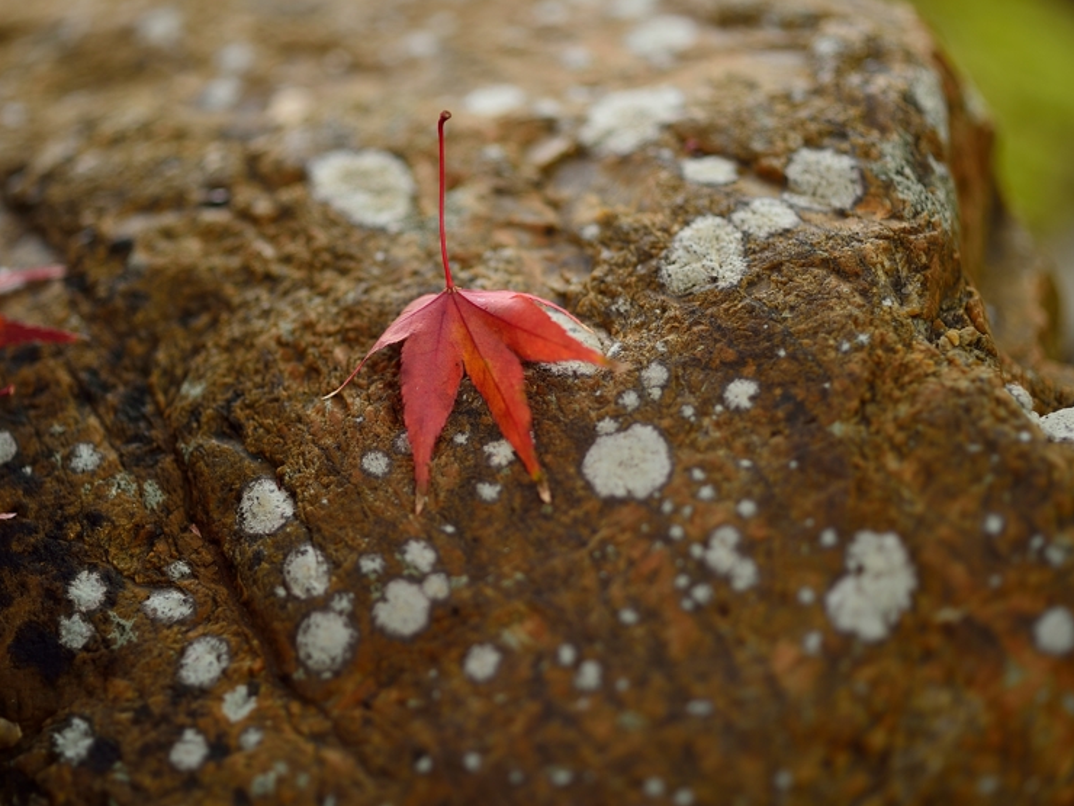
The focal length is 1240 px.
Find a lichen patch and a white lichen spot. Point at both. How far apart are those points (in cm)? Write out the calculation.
Lichen patch: pixel (365, 186), depth ≈ 26.9 cm
White lichen spot: pixel (630, 118), depth ≈ 27.3 cm
Offset across the image ≈ 6.0 cm
Depth offset = 27.3 − 26.9 = 0.4 cm
Distance = √(offset across the image² + depth offset²) = √(6.0² + 0.4²) = 6.0 cm
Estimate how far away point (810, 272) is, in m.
0.23
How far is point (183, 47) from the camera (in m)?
0.32
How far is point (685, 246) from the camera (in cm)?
24.0
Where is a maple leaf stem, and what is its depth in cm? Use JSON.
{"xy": [441, 209], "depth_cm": 22.5}
